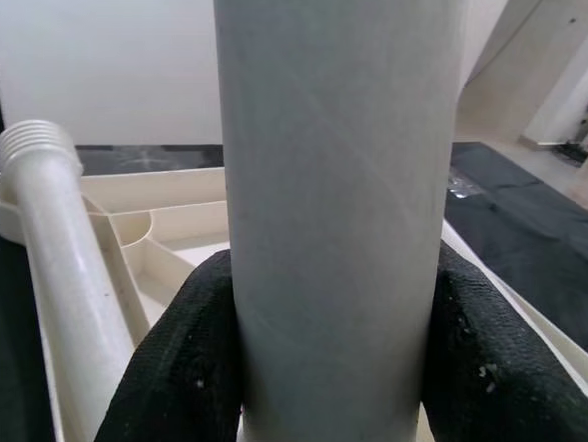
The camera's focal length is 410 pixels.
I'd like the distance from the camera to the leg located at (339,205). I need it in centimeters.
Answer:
5.7 cm
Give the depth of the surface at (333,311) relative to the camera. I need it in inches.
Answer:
2.4 in
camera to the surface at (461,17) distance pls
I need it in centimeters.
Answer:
5.8 cm
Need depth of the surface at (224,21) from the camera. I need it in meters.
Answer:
0.060 m
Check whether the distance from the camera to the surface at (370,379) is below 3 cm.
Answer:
no
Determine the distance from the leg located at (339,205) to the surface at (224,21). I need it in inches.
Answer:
1.3 in
